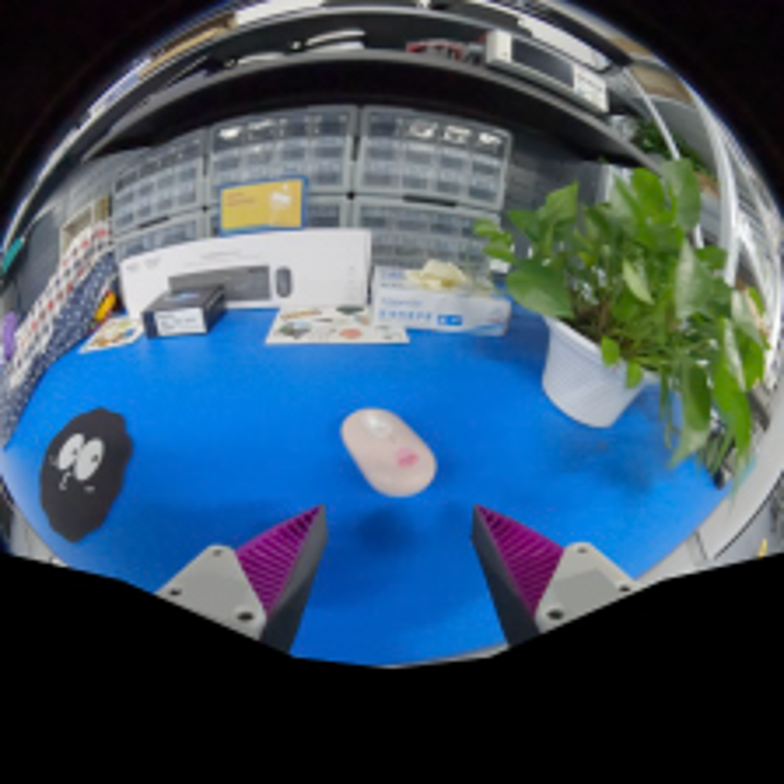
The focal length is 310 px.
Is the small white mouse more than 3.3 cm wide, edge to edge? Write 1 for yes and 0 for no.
1
